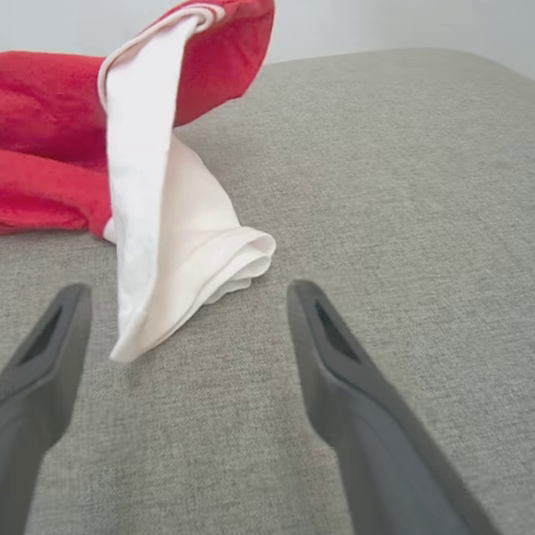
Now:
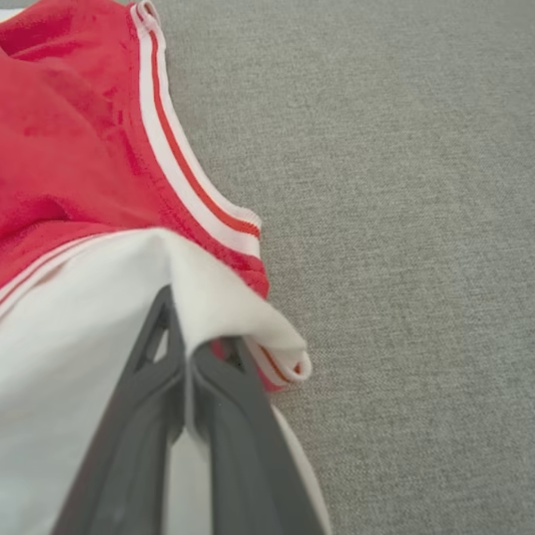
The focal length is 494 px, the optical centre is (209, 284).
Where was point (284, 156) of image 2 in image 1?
[268, 178]
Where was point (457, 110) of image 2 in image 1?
[403, 146]
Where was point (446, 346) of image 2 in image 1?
[412, 292]
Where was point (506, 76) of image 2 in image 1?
[440, 125]
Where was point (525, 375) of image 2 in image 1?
[480, 308]
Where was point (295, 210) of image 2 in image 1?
[280, 211]
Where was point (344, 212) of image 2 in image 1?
[319, 211]
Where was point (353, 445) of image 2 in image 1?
hidden
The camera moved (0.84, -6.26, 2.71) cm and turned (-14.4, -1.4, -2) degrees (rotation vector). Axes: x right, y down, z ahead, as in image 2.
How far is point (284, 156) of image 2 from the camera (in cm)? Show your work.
In image 1: (268, 178)
Lens distortion: small
Without the rotation = (268, 178) rotated by (14.4, 1.4, 2) degrees = (293, 40)
Parallax in y = 40 - 156 = -116 px
Pixels from centre = 40 - 284 = -244 px
Depth = (focal length * move down - pixels from centre * move ahead) / parallax = (494 * (-6.26) - (-244) * 2.71) / (-116) = (-3092.44 - (-661.24)) / (-116) = -2431.2 / (-116) = 21.0 cm
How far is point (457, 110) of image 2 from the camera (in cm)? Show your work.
In image 1: (403, 146)
Lens distortion: small
Without the rotation = (403, 146) rotated by (14.4, 1.4, 2) degrees = (447, 5)
Parallax in y = 5 - 110 = -105 px
Pixels from centre = 5 - 284 = -279 px
Depth = (focal length * move down - pixels from centre * move ahead) / parallax = (494 * (-6.26) - (-279) * 2.71) / (-105) = (-3092.44 - (-756.09)) / (-105) = -2336.35 / (-105) = 22.3 cm
